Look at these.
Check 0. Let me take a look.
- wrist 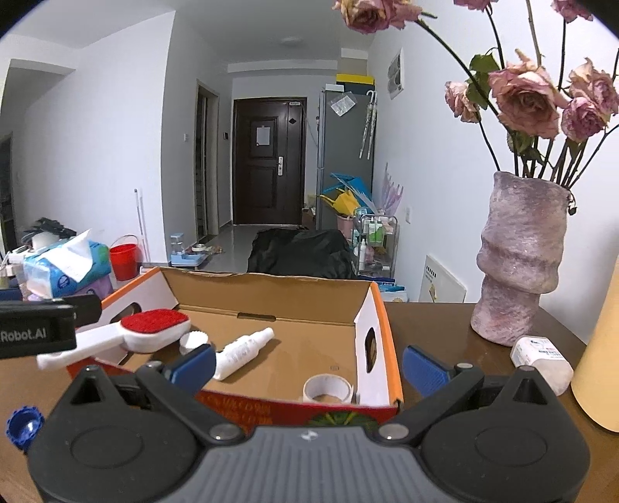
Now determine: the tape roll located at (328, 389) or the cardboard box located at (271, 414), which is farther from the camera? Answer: The tape roll.
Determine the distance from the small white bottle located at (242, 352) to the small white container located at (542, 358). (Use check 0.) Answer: 35 centimetres.
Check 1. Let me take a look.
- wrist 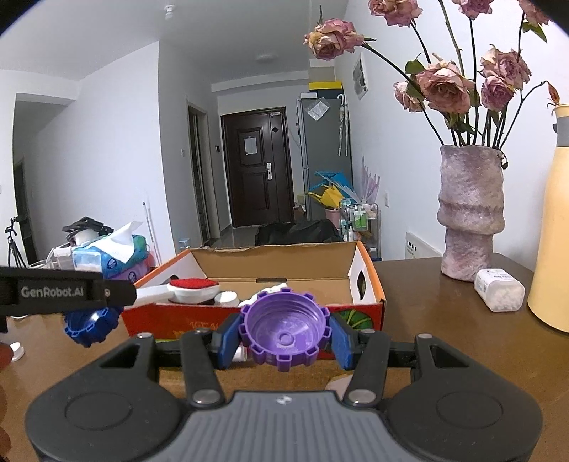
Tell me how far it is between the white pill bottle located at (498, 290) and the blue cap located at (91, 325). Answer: 47 centimetres.
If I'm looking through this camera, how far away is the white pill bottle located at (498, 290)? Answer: 29 centimetres.
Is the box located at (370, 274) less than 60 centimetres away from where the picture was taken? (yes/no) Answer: Yes.
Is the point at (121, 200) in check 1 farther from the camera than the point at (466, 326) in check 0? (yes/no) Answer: Yes.
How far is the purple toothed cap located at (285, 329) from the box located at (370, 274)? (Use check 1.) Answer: 21 centimetres.
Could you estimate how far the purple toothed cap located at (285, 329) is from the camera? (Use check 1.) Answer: 14 centimetres.
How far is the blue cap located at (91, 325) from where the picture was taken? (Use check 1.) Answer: 14 centimetres.
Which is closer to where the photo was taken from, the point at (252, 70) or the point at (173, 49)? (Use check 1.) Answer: The point at (173, 49).
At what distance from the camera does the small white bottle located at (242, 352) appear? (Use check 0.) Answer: 30 centimetres.
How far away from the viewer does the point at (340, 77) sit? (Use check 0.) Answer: 248 centimetres.
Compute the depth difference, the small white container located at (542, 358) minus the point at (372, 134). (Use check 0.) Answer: -232 centimetres.
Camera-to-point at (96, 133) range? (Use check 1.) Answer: 228 centimetres.
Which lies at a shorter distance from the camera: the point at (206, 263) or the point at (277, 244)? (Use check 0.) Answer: The point at (277, 244).
